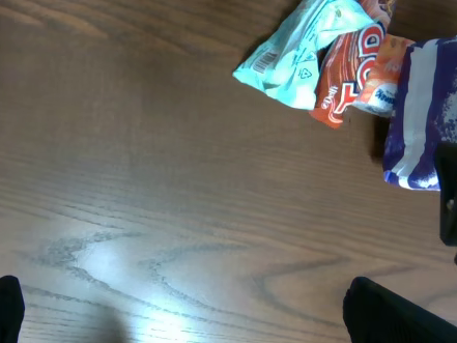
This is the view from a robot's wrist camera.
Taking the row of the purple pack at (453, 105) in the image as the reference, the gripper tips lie below it.
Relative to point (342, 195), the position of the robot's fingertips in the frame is lower.
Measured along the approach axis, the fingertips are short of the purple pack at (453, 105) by 20.7 centimeters.
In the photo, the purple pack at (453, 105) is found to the right of the gripper.
